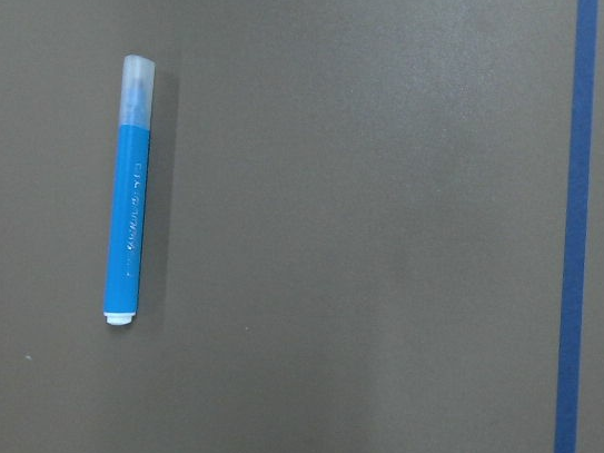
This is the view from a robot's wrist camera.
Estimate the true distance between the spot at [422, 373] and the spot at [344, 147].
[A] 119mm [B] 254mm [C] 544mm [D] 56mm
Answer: A
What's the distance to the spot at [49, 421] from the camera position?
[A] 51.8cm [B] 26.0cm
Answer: B
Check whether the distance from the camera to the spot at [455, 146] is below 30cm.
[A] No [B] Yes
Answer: B
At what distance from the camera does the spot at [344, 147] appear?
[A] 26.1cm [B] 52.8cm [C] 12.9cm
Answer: A
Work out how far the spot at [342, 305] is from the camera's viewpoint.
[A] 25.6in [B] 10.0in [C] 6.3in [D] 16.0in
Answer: B
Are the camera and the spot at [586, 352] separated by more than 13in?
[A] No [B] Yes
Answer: A
